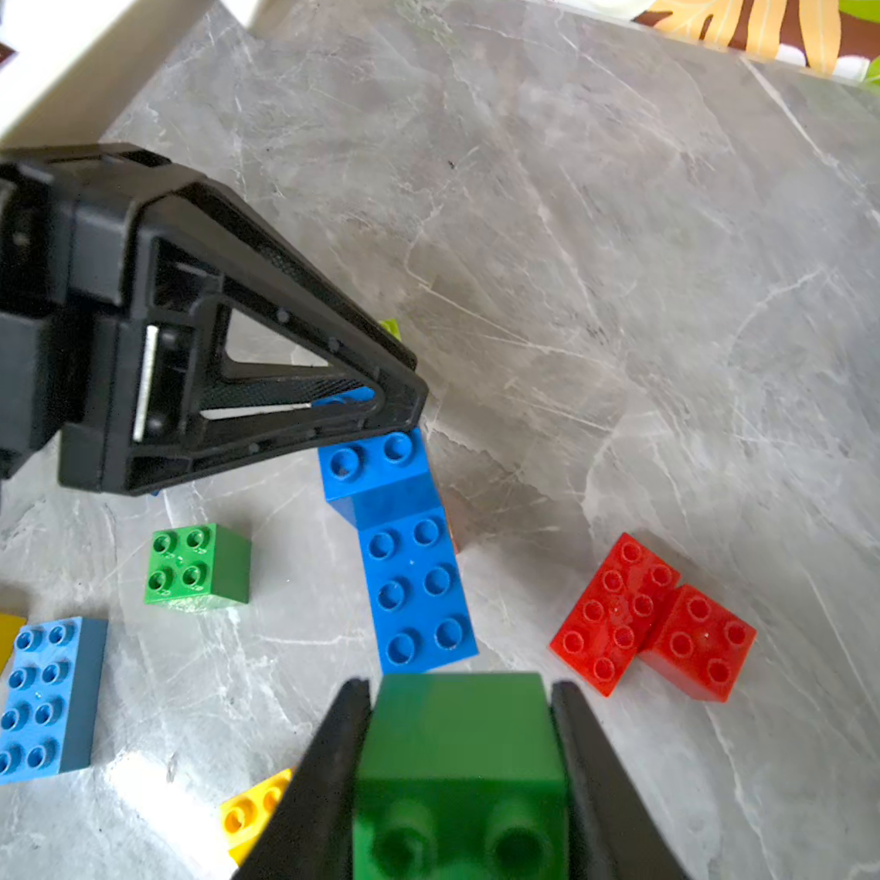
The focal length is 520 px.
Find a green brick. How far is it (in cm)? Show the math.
Pixel: (460, 775)
Edge pixels: (356, 776), (565, 776)
Apparent span = 565 - 356 = 209 px
True span ≈ 3.0 cm
Depth = focal length × true span / apparent span = 520 × 3.0 / 209 = 7.5 cm
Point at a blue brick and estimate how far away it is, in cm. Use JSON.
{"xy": [49, 717], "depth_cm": 23.8}
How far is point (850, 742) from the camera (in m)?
0.23
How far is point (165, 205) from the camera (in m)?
0.11
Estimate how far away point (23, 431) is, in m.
0.10
